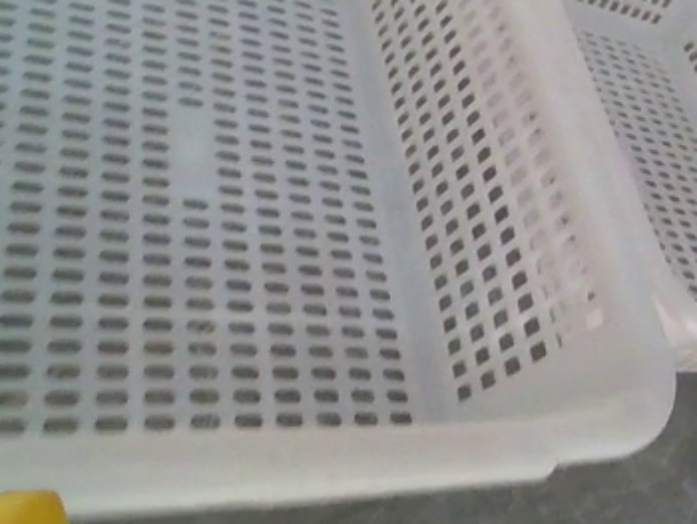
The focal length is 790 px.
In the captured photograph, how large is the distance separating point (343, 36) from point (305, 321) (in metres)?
0.18

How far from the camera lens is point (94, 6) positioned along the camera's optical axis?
0.37 m

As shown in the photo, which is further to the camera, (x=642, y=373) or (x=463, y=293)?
(x=463, y=293)

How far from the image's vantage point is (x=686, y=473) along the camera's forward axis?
37.0 centimetres

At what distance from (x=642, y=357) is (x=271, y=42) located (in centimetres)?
25.2

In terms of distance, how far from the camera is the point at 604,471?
1.157ft

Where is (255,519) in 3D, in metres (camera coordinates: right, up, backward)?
(-0.032, -0.091, -0.286)

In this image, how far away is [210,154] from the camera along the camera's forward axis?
35.4 cm

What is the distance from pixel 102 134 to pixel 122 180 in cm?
2.2

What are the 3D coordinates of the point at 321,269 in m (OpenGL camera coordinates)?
(-0.011, -0.003, -0.343)

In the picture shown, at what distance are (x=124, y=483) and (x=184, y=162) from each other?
0.645 ft

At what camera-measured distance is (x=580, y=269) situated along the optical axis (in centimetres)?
28.4

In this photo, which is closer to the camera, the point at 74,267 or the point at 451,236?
the point at 74,267

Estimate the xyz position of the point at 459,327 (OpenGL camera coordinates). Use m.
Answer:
(0.047, -0.028, -0.329)

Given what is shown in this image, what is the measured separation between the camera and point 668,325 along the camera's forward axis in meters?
0.27

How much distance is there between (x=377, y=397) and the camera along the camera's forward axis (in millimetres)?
321

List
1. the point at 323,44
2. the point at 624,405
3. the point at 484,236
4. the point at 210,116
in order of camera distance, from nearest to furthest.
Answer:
1. the point at 624,405
2. the point at 484,236
3. the point at 210,116
4. the point at 323,44

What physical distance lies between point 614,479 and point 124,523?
0.21 m

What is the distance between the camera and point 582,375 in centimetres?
26.8

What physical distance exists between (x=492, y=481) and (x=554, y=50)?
194 mm

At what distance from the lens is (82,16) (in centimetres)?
36.7

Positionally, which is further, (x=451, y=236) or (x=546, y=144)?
(x=451, y=236)

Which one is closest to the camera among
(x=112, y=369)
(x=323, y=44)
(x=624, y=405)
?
(x=624, y=405)
